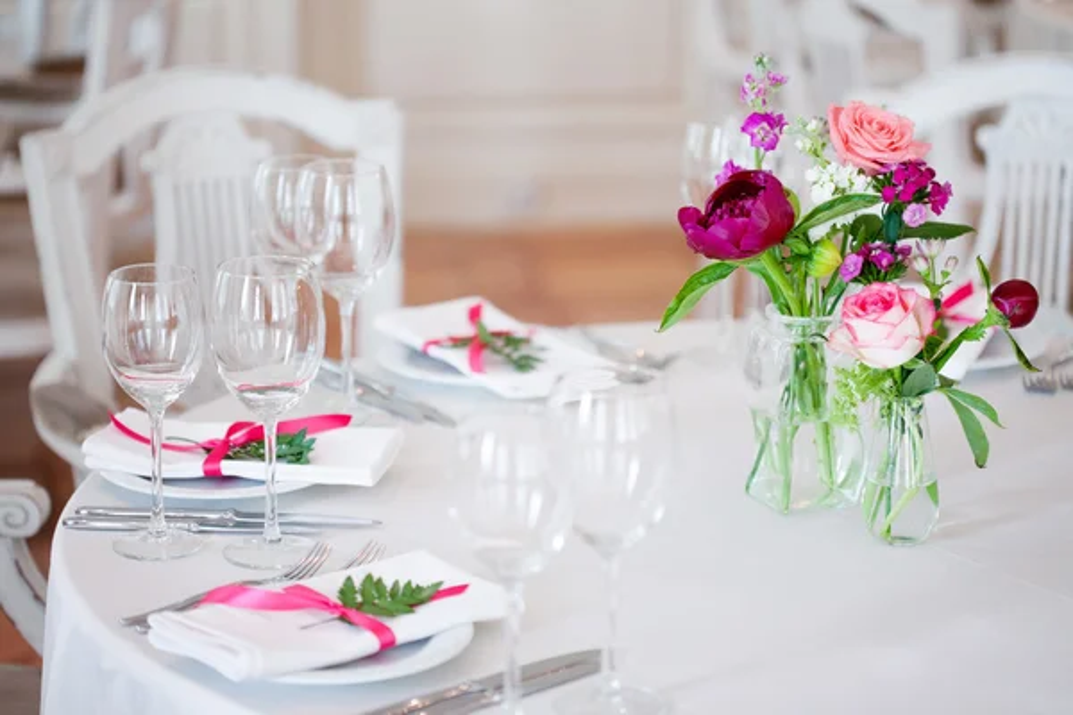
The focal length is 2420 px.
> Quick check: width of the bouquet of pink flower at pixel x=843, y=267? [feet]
Approximately 0.8 feet.
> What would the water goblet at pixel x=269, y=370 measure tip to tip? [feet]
Approximately 0.7 feet.
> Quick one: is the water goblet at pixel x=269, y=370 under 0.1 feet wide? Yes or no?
No.
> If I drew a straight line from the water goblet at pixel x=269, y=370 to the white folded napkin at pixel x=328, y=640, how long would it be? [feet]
Approximately 0.8 feet.
